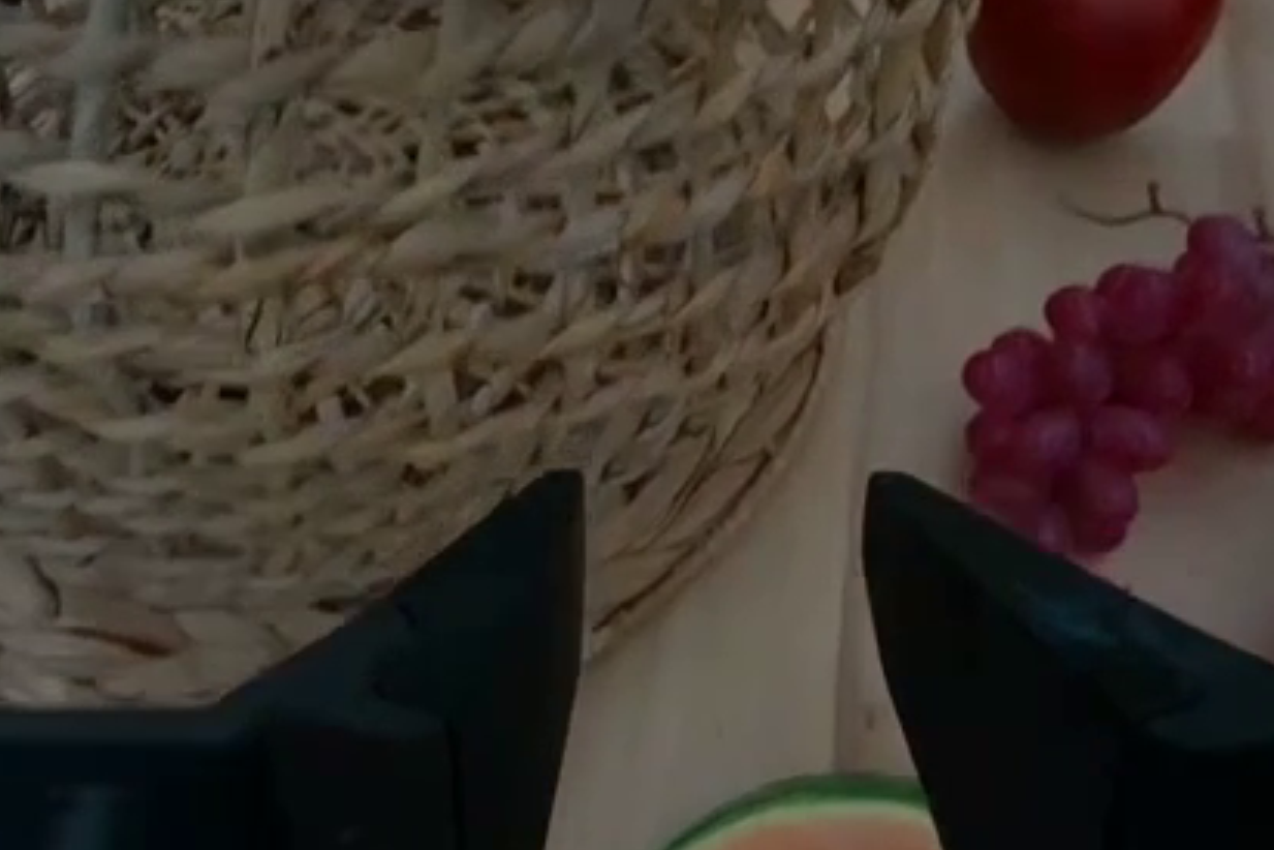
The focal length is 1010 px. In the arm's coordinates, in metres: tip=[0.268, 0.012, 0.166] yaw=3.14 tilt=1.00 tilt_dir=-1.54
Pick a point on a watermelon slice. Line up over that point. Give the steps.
Watermelon slice: pixel (822, 839)
Going straight down, the gripper lands at: (725, 826)
Error right in the image ≈ 0.021 m
Error up in the image ≈ -0.004 m
Image right, in the arm's axes = (cos(yaw), sin(yaw)) = (cos(3.14), sin(3.14)) = (-1.000, 0.002)
Image up, in the arm's axes = (-sin(yaw), cos(yaw)) = (-0.002, -1.000)
Move = error right × image right + error up × image up = 0.021 × (-1.000, 0.002) + (-0.004) × (-0.002, -1.000) = (-0.021, 0.004) m
New position = tip + move = (0.268, 0.012) + (-0.021, 0.004) = (0.247, 0.016) m
Length of the move = √((-0.021)² + 0.004²) = 0.021 m
Lined up already (within 0.02 m)? 0.021 ≥ 0.02, so no
